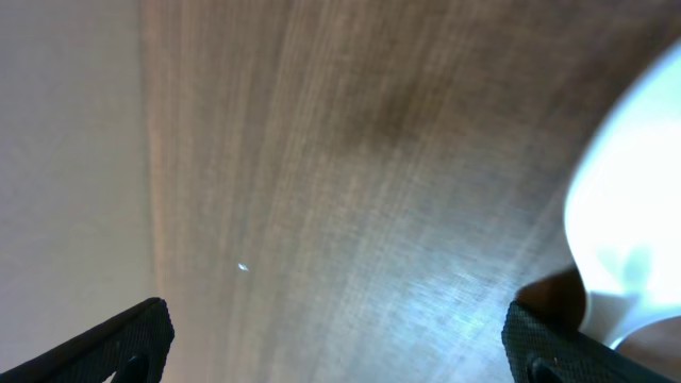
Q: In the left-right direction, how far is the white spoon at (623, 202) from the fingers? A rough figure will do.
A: 6 centimeters right
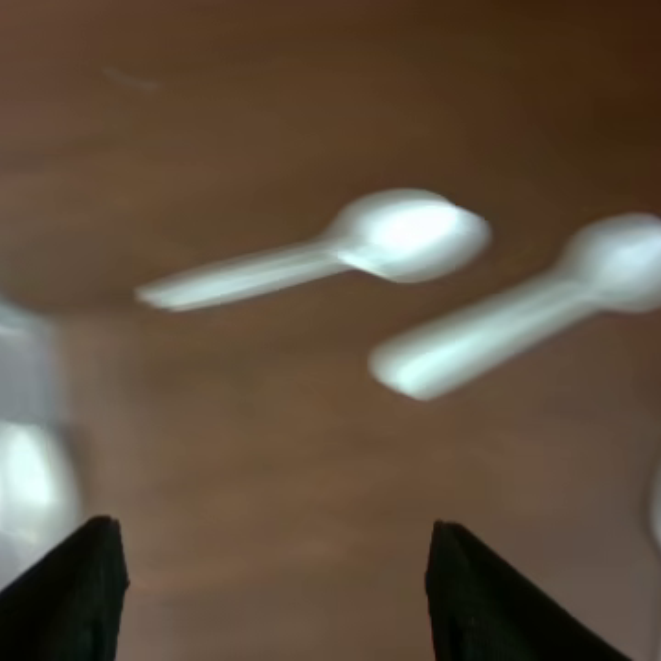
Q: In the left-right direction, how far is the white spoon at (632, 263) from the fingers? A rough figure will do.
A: 18 centimeters right
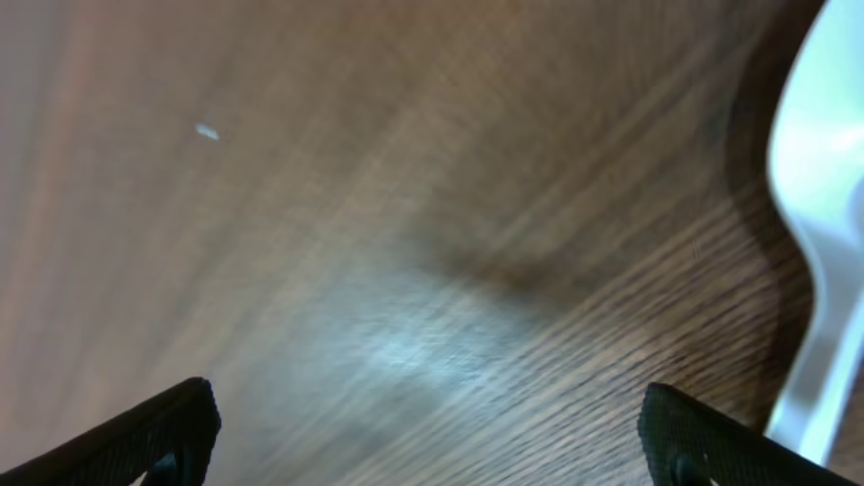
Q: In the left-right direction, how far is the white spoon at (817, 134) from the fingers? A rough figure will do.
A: 7 centimeters right
